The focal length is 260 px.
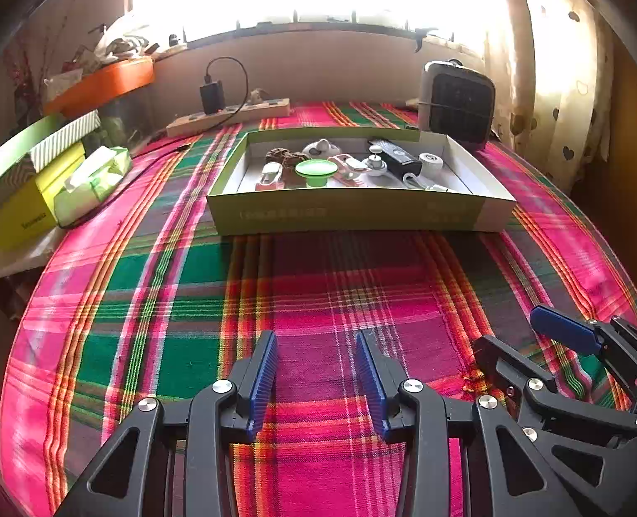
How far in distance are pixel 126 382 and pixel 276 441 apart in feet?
0.307

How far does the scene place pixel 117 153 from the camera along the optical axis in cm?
28.7

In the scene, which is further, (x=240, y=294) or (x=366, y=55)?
(x=366, y=55)

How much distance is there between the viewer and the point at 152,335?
12.7 centimetres

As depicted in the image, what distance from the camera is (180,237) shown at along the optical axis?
188 mm

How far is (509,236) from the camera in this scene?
186 mm

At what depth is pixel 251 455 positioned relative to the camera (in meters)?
0.085

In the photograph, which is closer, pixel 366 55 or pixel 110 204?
pixel 110 204

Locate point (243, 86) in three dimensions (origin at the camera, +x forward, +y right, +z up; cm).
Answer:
(50.1, -17.9, 42.1)

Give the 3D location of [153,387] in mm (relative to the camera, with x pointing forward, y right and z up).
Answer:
(104, -89, -69)

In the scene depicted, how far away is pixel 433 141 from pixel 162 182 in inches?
13.24

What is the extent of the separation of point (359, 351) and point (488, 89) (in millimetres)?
389

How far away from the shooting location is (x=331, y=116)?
0.430 metres

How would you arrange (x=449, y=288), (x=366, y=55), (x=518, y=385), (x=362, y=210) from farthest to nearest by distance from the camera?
(x=366, y=55) > (x=362, y=210) > (x=449, y=288) > (x=518, y=385)

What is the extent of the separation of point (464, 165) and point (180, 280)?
0.291m

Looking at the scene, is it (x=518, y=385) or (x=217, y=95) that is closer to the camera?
(x=518, y=385)

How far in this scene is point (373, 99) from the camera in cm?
54.8

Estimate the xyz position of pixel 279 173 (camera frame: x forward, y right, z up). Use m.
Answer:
(0.206, -0.033, 0.071)

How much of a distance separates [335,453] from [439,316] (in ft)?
0.306

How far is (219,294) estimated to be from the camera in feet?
0.488

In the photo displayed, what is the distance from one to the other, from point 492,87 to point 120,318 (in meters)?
0.496

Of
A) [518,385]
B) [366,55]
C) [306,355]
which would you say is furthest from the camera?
[366,55]

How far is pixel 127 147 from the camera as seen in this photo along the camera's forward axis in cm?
41.1
